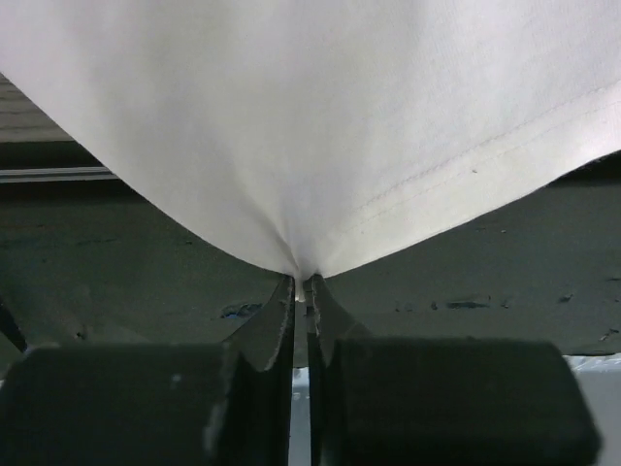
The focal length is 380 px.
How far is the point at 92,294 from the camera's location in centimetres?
14.9

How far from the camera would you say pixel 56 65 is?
0.093m

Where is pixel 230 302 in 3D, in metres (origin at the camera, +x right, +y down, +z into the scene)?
(-0.033, 0.027, 0.155)

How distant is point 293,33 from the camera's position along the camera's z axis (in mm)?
91

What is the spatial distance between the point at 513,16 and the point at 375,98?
0.122 ft

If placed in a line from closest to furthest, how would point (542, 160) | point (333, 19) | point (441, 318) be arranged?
point (333, 19)
point (542, 160)
point (441, 318)

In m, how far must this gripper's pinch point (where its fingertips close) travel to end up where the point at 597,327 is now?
0.143

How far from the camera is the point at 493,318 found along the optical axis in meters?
0.168

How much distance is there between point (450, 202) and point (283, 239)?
0.185ft

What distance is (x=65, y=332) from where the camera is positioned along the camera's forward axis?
16.5cm

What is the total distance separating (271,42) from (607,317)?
0.609ft

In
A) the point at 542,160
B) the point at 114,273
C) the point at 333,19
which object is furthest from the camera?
the point at 114,273

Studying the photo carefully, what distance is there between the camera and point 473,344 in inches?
1.39

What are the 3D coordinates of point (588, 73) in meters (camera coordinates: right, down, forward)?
(0.073, -0.043, 0.100)

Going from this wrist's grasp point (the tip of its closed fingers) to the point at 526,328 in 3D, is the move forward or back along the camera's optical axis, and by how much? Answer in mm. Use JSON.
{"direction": "forward", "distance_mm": 25}

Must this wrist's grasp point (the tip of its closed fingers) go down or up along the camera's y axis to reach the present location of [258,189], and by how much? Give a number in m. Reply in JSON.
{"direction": "up", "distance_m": 0.032}

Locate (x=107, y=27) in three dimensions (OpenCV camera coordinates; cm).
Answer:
(-4.8, -4.9, 8.9)

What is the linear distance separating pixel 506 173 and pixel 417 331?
85 millimetres

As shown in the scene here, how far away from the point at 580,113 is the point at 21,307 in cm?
20.8

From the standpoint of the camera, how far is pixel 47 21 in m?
0.087

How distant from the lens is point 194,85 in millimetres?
99

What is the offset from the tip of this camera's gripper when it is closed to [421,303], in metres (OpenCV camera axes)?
(0.049, 0.010, 0.010)

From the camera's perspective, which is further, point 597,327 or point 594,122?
point 597,327

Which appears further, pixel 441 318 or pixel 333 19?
pixel 441 318

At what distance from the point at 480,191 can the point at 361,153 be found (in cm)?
4.1

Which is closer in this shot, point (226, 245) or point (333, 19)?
point (333, 19)

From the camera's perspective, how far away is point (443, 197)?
0.399ft
